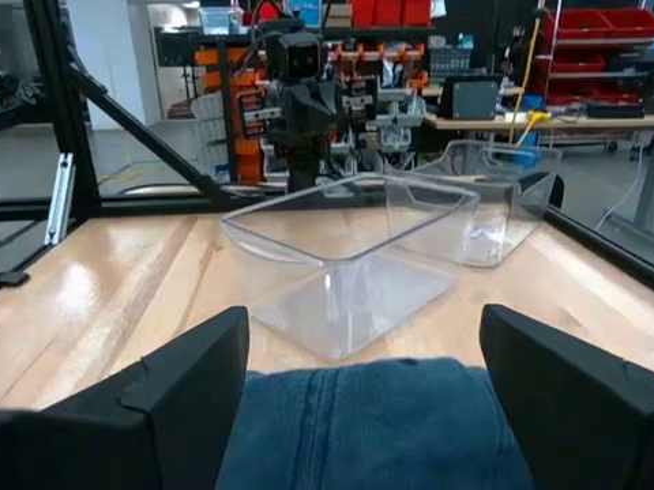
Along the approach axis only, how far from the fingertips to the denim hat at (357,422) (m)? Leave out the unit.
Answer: 0.055
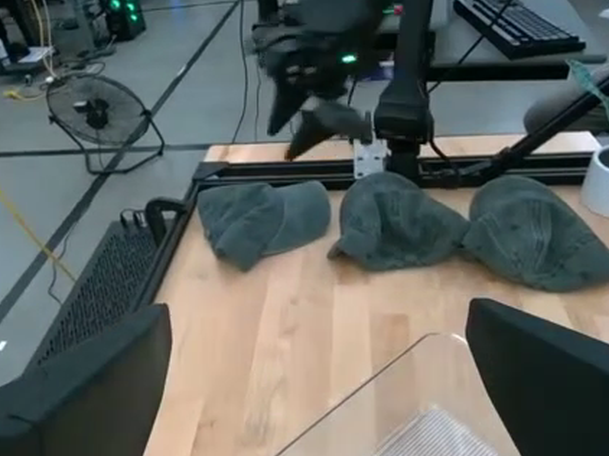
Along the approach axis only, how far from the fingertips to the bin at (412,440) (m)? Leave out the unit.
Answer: 0.274
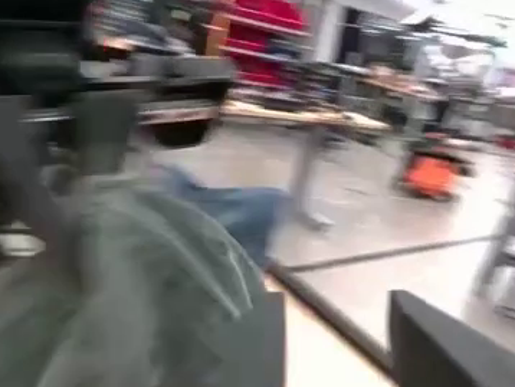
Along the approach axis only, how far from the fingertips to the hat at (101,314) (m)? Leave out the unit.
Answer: 0.048
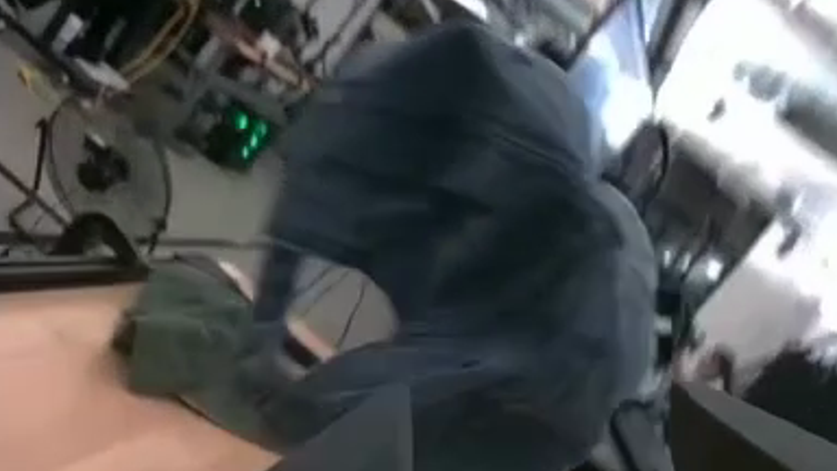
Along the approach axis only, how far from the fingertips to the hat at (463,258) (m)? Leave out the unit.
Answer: 0.143
